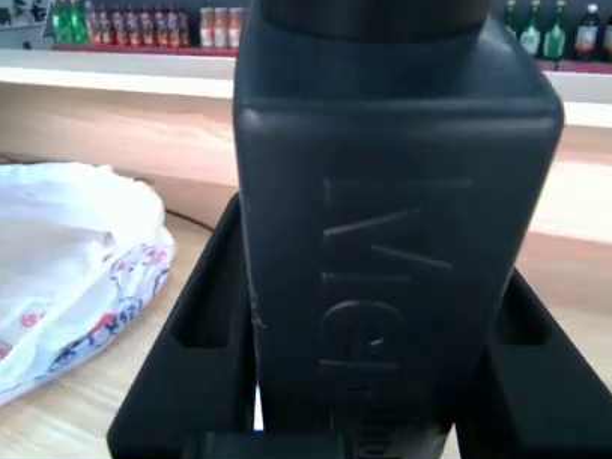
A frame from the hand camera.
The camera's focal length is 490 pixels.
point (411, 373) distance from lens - 78 millimetres
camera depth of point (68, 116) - 784 millimetres
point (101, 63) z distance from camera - 666 millimetres
